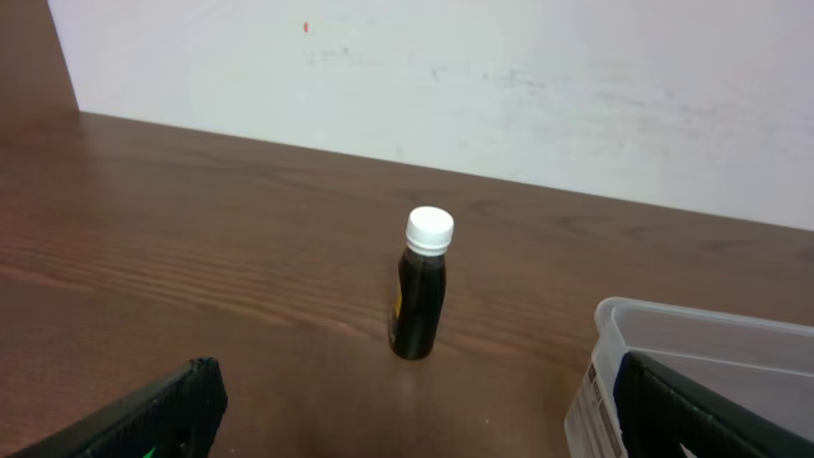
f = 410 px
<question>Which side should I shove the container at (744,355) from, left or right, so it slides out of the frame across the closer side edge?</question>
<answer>Left</answer>
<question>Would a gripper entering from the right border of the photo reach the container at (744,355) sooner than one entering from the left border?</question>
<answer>Yes</answer>
